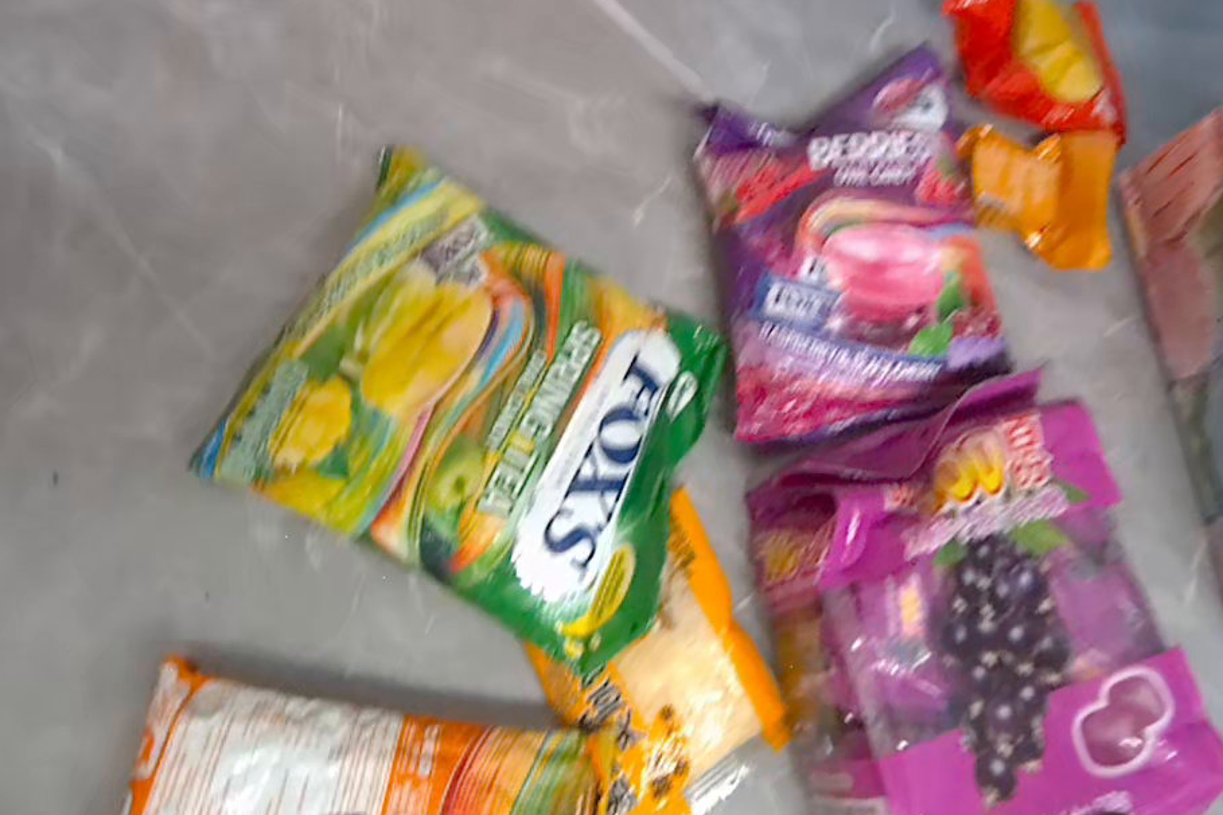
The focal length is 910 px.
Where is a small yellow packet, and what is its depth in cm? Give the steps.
Position in the image: (681, 695)
Endpoints: (572, 720), (751, 639)
Apparent size = sqrt((751 - 572)^2 + (720 - 639)^2) = 196 px
Physical size ≈ 6.7 cm
Depth = focal length * physical size / apparent size = 910 * 6.7 / 196 = 31.1 cm
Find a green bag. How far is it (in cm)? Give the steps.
Position in the image: (472, 413)
Endpoints: (300, 307), (669, 539)
Apparent size = sqrt((669 - 300)^2 + (539 - 307)^2) = 436 px
Physical size ≈ 15.1 cm
Depth = focal length * physical size / apparent size = 910 * 15.1 / 436 = 31.5 cm
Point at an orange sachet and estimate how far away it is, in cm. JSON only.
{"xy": [1038, 191], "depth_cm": 42.5}
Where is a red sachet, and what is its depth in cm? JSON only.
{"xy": [1031, 50], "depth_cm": 43.1}
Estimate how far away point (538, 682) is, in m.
0.323
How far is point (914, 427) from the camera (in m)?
0.363
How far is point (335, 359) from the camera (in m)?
0.313
